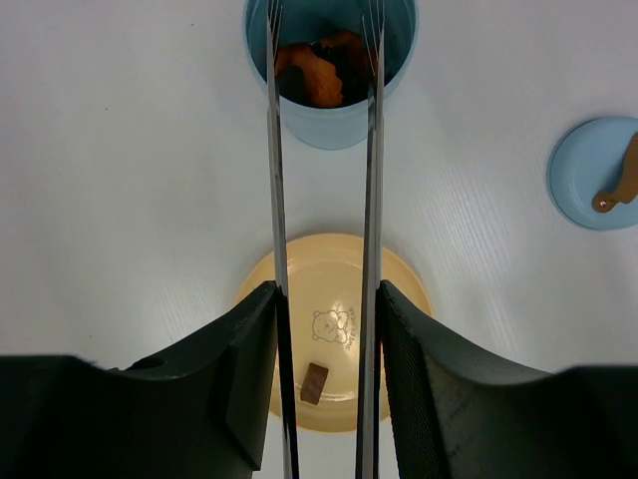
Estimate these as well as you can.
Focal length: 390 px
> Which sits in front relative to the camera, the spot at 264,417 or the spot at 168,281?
The spot at 264,417
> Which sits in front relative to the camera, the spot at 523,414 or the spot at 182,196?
The spot at 523,414
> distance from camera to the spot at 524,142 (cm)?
About 37.7 centimeters
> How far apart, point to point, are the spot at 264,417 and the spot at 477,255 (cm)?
About 32.3 centimeters
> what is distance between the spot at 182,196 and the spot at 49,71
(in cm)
About 18.4 centimeters
